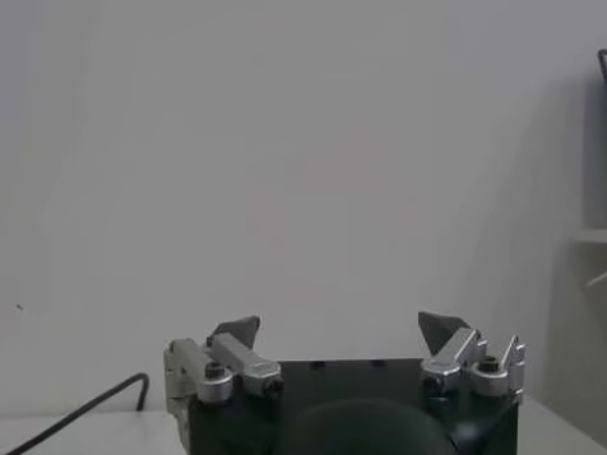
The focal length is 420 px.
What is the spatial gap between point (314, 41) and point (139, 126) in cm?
24.2

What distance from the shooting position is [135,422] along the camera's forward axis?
19.09 inches

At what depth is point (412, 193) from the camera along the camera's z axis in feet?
1.838

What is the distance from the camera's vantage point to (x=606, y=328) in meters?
0.589

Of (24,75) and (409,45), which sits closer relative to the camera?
(24,75)

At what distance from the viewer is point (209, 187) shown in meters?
0.531

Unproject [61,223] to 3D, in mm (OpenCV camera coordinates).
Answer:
(-282, -4, 512)

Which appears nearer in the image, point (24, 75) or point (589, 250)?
point (24, 75)

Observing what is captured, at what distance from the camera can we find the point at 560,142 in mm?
583

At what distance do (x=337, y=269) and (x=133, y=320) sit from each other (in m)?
0.258

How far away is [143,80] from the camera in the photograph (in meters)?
0.519

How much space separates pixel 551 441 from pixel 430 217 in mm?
290

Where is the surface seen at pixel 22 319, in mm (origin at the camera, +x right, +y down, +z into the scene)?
(-327, 107, 512)

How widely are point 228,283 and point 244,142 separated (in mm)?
178

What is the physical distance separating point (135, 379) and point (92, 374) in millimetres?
63

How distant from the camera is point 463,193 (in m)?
0.568

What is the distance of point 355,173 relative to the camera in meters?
0.552

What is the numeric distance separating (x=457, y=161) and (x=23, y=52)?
21.41 inches

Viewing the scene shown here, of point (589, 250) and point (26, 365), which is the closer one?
point (26, 365)

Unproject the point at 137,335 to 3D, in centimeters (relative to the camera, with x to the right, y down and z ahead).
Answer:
(-20.1, 13.1, 52.5)

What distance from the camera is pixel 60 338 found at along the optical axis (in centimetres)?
51.6
